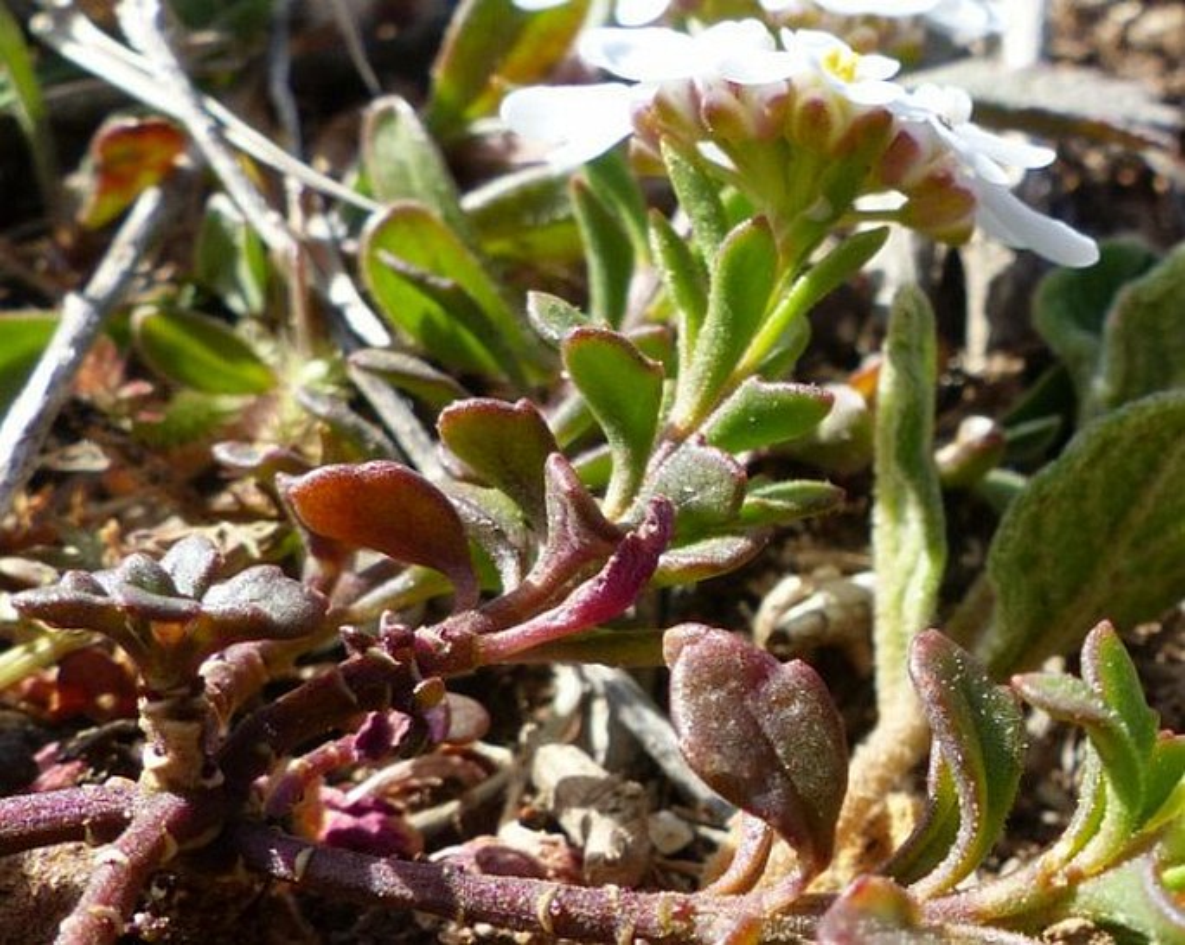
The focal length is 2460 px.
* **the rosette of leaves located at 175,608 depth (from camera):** 10.1 centimeters
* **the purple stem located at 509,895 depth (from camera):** 10.6 centimeters
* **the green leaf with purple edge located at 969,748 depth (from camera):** 10.3 centimeters
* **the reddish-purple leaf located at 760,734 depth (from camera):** 10.4 centimeters
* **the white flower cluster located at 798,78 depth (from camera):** 11.7 centimeters
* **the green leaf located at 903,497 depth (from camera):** 13.6 centimeters
